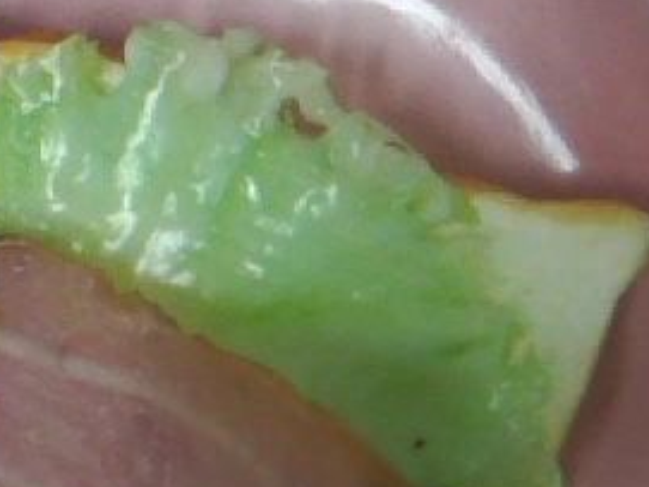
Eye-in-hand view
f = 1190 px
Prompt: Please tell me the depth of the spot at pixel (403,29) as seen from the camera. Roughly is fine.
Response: 184mm.

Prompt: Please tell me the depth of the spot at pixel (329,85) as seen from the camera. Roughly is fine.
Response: 167mm.

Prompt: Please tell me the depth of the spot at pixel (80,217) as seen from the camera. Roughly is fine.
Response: 168mm.

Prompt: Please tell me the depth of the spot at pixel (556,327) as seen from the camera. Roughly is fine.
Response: 165mm.

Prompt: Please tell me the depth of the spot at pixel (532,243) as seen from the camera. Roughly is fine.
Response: 166mm.

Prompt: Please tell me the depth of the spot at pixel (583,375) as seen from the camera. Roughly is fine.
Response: 165mm.

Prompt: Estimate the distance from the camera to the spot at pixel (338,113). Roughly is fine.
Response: It's 166mm away.

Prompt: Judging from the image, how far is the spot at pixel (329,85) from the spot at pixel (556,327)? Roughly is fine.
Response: Best guess: 44mm.

